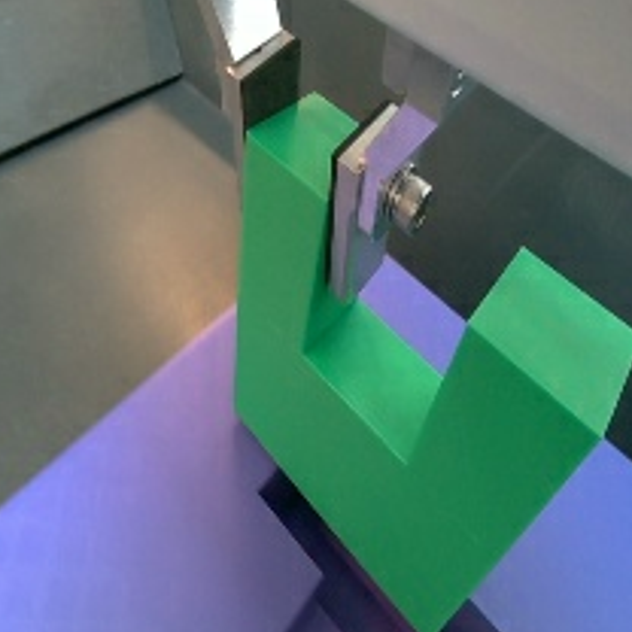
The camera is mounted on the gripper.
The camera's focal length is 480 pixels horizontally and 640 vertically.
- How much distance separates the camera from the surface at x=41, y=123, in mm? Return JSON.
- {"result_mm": 360}
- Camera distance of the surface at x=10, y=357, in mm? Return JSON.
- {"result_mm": 260}
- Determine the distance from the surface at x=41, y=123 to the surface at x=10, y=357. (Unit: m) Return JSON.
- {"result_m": 0.171}
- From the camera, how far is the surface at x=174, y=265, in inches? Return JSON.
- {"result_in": 12.5}
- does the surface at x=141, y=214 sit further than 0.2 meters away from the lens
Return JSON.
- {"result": true}
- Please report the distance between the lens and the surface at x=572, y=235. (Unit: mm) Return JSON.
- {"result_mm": 286}
